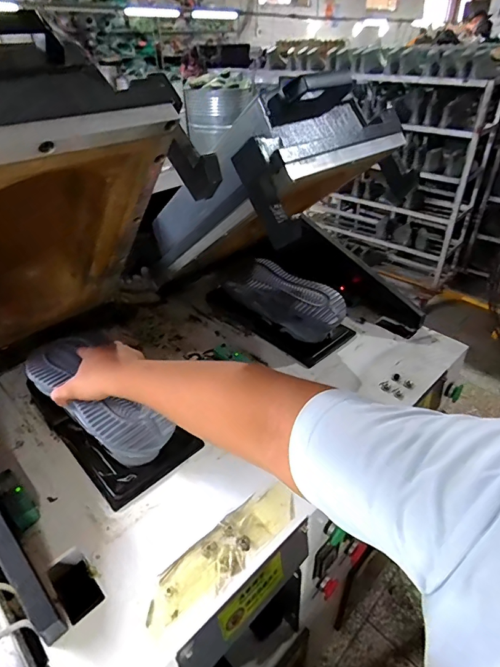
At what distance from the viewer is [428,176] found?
244.7 centimetres

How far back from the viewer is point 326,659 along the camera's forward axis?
110.3cm

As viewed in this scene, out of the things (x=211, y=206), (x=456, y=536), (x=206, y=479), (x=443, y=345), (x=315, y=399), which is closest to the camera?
(x=456, y=536)

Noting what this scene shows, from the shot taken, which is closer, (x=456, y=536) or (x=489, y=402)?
(x=456, y=536)

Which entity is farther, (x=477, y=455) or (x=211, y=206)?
(x=211, y=206)

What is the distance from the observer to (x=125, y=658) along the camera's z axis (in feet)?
1.361

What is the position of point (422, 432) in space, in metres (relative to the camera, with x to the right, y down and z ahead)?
(0.116, 0.066, 0.275)

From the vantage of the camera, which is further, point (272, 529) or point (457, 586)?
point (272, 529)

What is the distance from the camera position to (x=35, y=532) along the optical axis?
523 millimetres

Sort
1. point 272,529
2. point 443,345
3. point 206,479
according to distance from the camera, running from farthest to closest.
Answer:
1. point 443,345
2. point 206,479
3. point 272,529

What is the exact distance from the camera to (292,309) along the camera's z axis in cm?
75.7

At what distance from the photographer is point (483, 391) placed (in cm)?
206.4

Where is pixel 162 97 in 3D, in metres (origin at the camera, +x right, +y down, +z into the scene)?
(-0.092, -0.249, 0.426)

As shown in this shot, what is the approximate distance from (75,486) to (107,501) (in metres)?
0.058

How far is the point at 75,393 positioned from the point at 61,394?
22mm

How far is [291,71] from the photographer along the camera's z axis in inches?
95.58

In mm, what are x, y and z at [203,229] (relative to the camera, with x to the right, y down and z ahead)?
(-87, -195, 763)

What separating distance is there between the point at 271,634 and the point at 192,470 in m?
0.419

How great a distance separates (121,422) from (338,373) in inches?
15.69

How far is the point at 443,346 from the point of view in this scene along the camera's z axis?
0.800 meters

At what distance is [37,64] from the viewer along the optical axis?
0.388m

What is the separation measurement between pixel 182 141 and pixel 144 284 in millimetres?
550

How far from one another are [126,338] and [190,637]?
1.767ft
